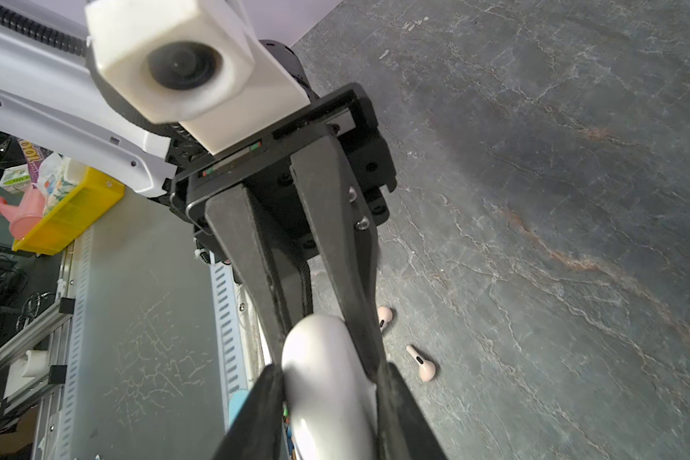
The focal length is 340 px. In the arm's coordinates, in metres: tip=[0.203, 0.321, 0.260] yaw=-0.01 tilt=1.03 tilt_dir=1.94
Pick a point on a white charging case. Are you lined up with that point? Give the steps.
White charging case: at (330, 422)
Going straight down, the gripper lands at: (326, 386)
Gap right in the picture ≈ 0.006 m
Gap up in the picture ≈ -0.007 m
Picture right, in the arm's axes = (cos(yaw), sin(yaw)) = (cos(-0.01), sin(-0.01)) = (1.000, -0.010)
Picture up, in the arm's axes = (-sin(yaw), cos(yaw)) = (0.010, 1.000)
Move = gap right × picture right + gap up × picture up = 0.006 × (1.000, -0.010) + (-0.007) × (0.010, 1.000) = (0.006, -0.007) m
Target = tip + move = (0.203, 0.321) + (0.006, -0.007) = (0.209, 0.314) m
Distance to move = √(0.006² + (-0.007)²) = 0.009 m
Lined up (within 0.02 m)? 0.009 < 0.02, so yes
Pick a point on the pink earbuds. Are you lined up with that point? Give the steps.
Pink earbuds: at (422, 362)
Going straight down, the gripper lands at: (326, 386)
Gap right in the picture ≈ -0.043 m (as if seen from straight overhead; perspective puts the point's pixel right of the landing spot)
Gap up in the picture ≈ 0.012 m
Picture right, in the arm's axes = (cos(yaw), sin(yaw)) = (cos(-0.01), sin(-0.01)) = (1.000, -0.010)
Picture up, in the arm's axes = (-sin(yaw), cos(yaw)) = (0.010, 1.000)
Move = gap right × picture right + gap up × picture up = -0.043 × (1.000, -0.010) + 0.012 × (0.010, 1.000) = (-0.043, 0.012) m
Target = tip + move = (0.203, 0.321) + (-0.043, 0.012) = (0.160, 0.333) m
Distance to move = √((-0.043)² + 0.012²) = 0.045 m
Lined up (within 0.02 m)? 0.045 ≥ 0.02, so no
